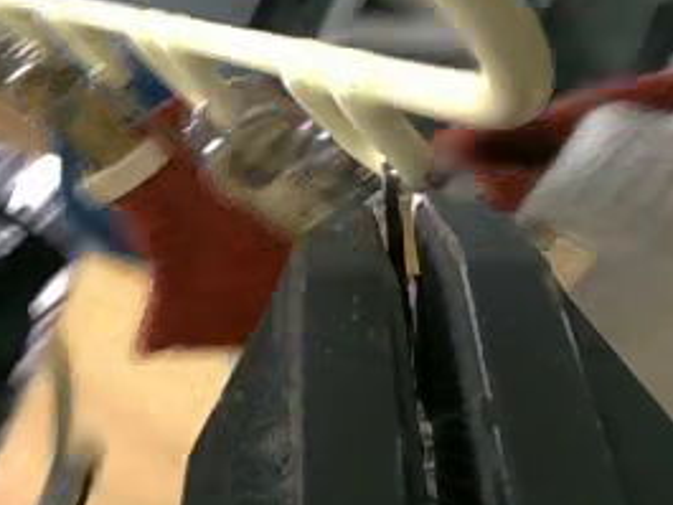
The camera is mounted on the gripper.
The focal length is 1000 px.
**Question:** Looking at this photo, what's the depth of the point at column 229, row 458 in cm?
**Answer:** approx. 6.9 cm

**Question:** Looking at this photo, what's the depth of the point at column 496, row 249 in cm?
**Answer:** approx. 8.2 cm

**Question:** Looking at this photo, what's the depth of the point at column 565, row 374 in cm?
**Answer:** approx. 7.1 cm

**Question:** Looking at this photo, what's the depth of the point at column 445, row 321 in cm?
**Answer:** approx. 8.0 cm

